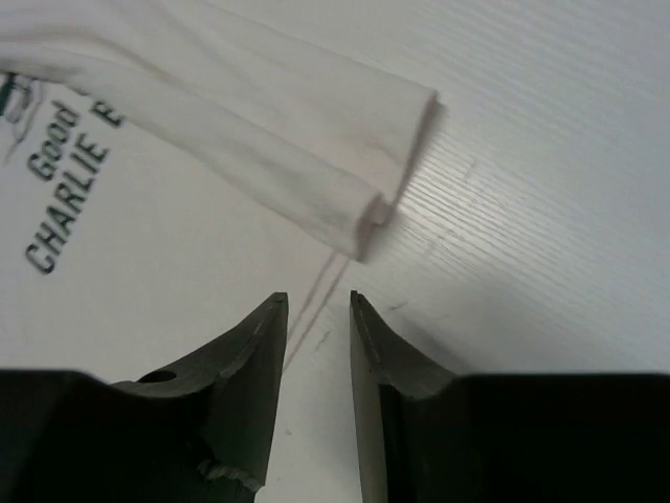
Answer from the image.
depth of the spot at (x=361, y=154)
21.3 centimetres
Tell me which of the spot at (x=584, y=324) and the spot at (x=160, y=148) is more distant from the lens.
the spot at (x=160, y=148)
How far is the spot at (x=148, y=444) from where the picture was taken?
4.5 centimetres
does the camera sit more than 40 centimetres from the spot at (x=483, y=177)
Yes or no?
no
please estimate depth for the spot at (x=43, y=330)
28.9 centimetres
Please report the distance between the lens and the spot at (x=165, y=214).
25.5 centimetres
